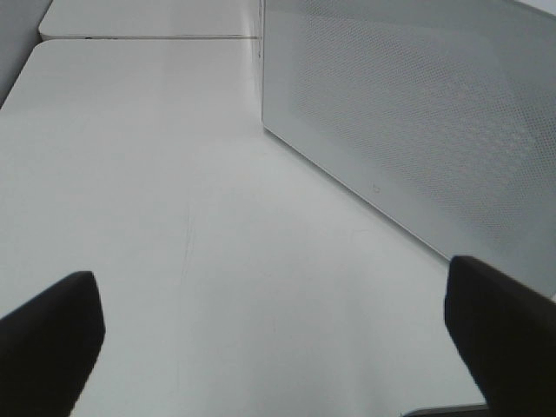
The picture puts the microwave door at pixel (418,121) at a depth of 36.1cm.
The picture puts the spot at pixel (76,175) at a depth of 49.1cm.
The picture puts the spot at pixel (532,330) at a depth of 8.6cm.
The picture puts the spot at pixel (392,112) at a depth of 37.7cm.
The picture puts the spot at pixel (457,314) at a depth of 11.6cm.
